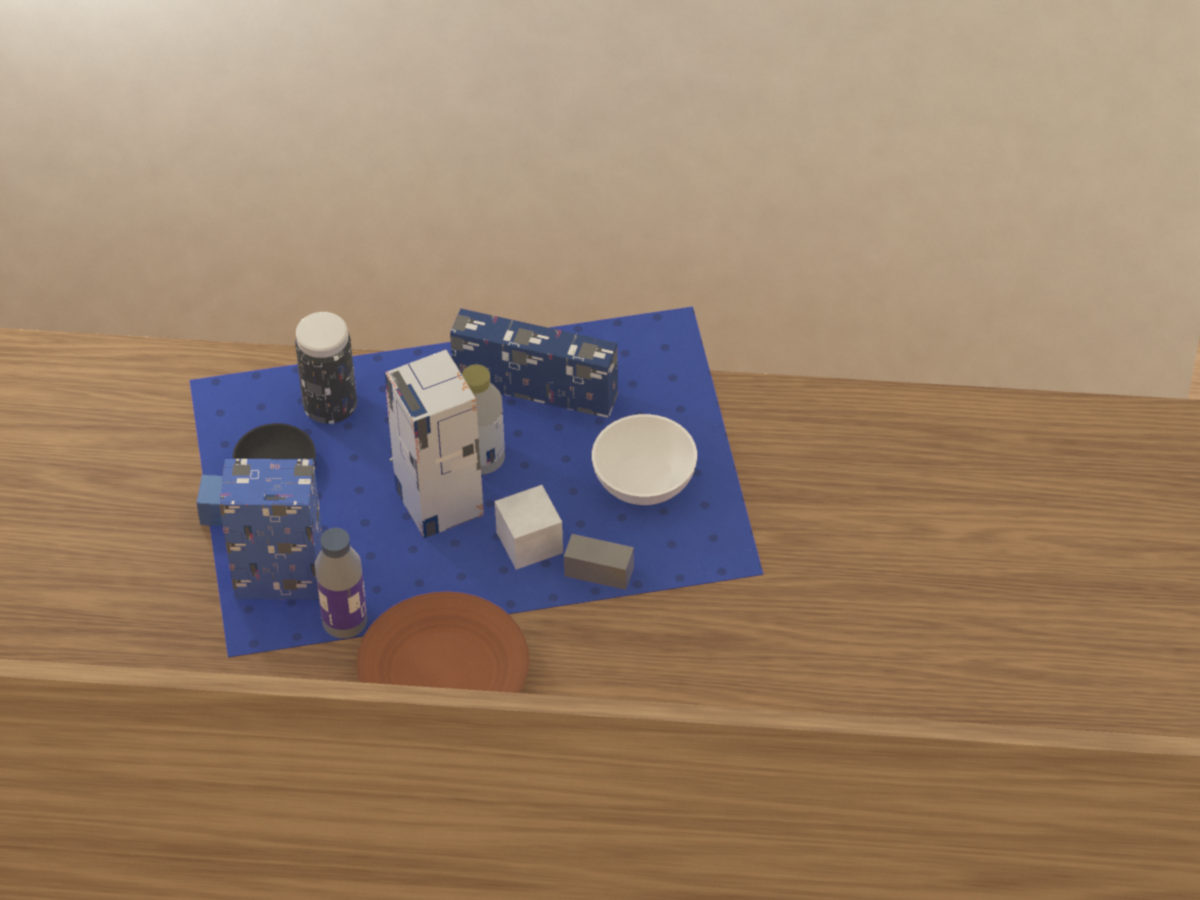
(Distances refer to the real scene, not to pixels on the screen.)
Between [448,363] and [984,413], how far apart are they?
0.63 metres

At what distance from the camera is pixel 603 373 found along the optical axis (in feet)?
12.43

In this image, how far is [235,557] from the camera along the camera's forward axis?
3639 millimetres

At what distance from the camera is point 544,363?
3.81 meters

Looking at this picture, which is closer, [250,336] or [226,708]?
[226,708]

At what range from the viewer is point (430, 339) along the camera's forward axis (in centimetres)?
440.2

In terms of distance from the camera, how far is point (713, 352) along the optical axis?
4372 mm

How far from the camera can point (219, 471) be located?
12.493 feet

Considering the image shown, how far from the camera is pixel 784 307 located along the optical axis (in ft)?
14.08

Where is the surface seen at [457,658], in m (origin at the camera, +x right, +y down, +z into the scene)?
(-0.150, 0.220, 3.640)

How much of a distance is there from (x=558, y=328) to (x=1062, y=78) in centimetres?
64.2

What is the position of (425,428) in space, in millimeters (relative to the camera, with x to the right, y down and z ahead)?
(-182, -22, 3606)

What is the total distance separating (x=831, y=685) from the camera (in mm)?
3619

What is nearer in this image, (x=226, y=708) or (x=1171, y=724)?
(x=226, y=708)

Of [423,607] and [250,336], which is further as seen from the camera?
[250,336]

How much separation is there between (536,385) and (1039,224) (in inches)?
27.34

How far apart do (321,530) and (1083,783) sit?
92.2cm
